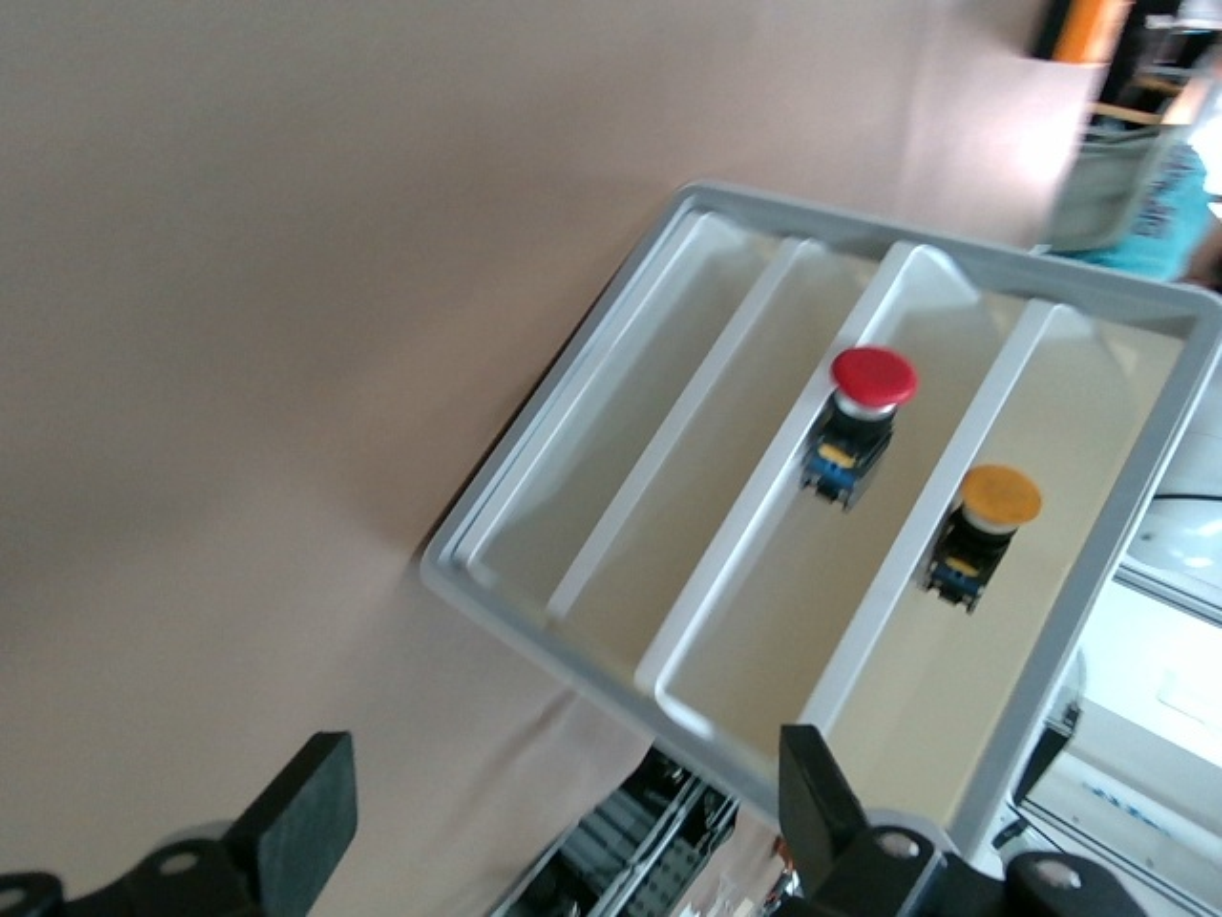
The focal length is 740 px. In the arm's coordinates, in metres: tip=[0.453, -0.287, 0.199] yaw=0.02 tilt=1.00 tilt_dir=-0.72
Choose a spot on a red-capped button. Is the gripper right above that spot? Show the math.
Red-capped button: pixel (875, 377)
Going straight down, the gripper lands at: (162, 409)
Gap right in the picture ≈ 0.227 m
Gap up in the picture ≈ -0.029 m, ignoring height (the point only appears above the landing spot because of the viewpoint)
Picture right, in the arm's axes = (cos(yaw), sin(yaw)) = (cos(0.02), sin(0.02)) = (1.000, 0.020)
Picture up, in the arm's axes = (-sin(yaw), cos(yaw)) = (-0.020, 1.000)
Move = gap right × picture right + gap up × picture up = 0.227 × (1.000, 0.020) + (-0.029) × (-0.020, 1.000) = (0.228, -0.024) m
Target = tip + move = (0.453, -0.287) + (0.228, -0.024) = (0.681, -0.311) m
Length of the move = √(0.228² + (-0.024)²) = 0.229 m
Lined up (within 0.02 m)? 0.229 ≥ 0.02, so no
